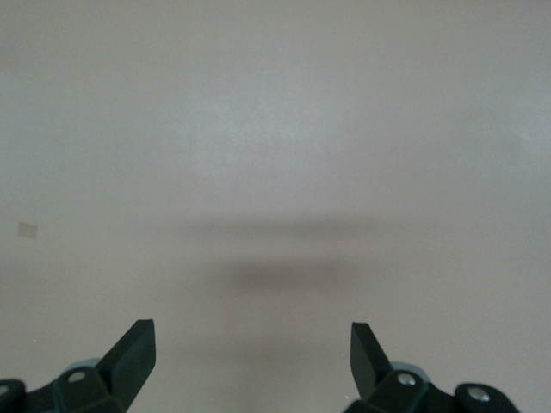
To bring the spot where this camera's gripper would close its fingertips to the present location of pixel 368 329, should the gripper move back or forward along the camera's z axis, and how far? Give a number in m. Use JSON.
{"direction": "back", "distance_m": 0.026}

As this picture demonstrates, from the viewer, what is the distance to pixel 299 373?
58.8 cm

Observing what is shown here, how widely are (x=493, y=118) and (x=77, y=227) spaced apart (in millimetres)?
711

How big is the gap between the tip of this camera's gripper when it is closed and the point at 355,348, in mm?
51

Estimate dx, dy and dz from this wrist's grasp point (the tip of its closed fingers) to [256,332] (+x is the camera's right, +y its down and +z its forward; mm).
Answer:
(-25, 157, 413)

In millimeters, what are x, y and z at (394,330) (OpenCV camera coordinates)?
(206, 217, 583)

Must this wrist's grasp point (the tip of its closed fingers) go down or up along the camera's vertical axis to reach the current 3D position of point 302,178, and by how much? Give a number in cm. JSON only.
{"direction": "up", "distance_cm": 10.8}

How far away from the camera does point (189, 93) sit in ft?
1.73

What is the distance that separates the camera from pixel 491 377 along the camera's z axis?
0.60 metres

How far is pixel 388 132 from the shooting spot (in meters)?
0.54

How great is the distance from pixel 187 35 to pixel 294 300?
463mm

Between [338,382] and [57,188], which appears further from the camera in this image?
[338,382]

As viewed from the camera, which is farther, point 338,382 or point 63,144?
point 338,382

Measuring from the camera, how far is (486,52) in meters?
0.53

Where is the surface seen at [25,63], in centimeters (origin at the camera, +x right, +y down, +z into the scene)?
(-39.2, -22.5, 51.3)

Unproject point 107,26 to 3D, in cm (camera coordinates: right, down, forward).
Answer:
(-26.4, -28.1, 51.0)

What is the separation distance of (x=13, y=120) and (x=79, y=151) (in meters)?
0.11

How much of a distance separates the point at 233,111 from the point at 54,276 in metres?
0.41

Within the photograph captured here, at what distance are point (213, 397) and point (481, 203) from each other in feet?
1.90

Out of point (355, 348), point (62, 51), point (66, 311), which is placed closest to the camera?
point (355, 348)

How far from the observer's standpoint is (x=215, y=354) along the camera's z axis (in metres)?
0.58

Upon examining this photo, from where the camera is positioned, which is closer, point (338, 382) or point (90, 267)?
point (90, 267)

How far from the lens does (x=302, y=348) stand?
0.58 metres

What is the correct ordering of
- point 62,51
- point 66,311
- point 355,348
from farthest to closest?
point 66,311
point 62,51
point 355,348

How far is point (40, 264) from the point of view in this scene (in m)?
0.55

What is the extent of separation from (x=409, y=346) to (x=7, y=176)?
2.410ft

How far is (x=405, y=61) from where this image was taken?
53.0cm
